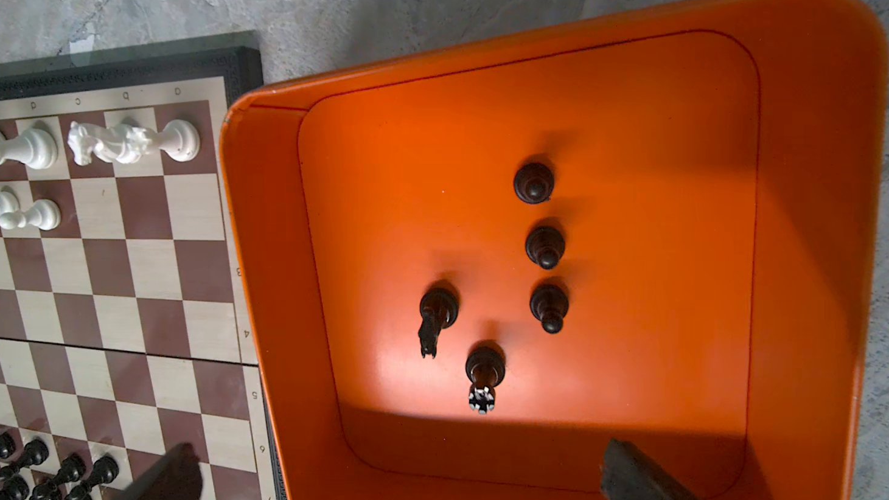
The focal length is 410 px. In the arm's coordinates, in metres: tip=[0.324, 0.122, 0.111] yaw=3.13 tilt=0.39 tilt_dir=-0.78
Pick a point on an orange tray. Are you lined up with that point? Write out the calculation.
Orange tray: at (697, 116)
Where the gripper would land: (454, 309)
Error right in the picture: about 0.086 m
Error up in the picture: about 0.077 m
Picture right, in the arm's axes = (cos(yaw), sin(yaw)) = (cos(3.13), sin(3.13)) = (-1.000, 0.012)
Picture up, in the arm's axes = (-sin(yaw), cos(yaw)) = (-0.012, -1.000)
Move = error right * picture right + error up * picture up = 0.086 * (-1.000, 0.012) + 0.077 * (-0.012, -1.000) = (-0.087, -0.076) m
Target = tip + move = (0.324, 0.122) + (-0.087, -0.076) = (0.237, 0.046) m
Length of the move = sqrt((-0.087)^2 + (-0.076)^2) = 0.116 m
Lined up (within 0.02 m)? 0.116 >= 0.02, so no
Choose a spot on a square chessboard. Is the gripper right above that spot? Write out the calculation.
Square chessboard: at (85, 326)
Where the gripper would land: (454, 309)
Error right in the picture: about -0.214 m
Error up in the picture: about -0.031 m
Picture right, in the arm's axes = (cos(yaw), sin(yaw)) = (cos(3.13), sin(3.13)) = (-1.000, 0.012)
Picture up, in the arm's axes = (-sin(yaw), cos(yaw)) = (-0.012, -1.000)
Move = error right * picture right + error up * picture up = -0.214 * (-1.000, 0.012) + (-0.031) * (-0.012, -1.000) = (0.214, 0.028) m
Target = tip + move = (0.324, 0.122) + (0.214, 0.028) = (0.538, 0.150) m
Length of the move = sqrt(0.214^2 + 0.028^2) = 0.216 m
Lined up (within 0.02 m)? 0.216 >= 0.02, so no
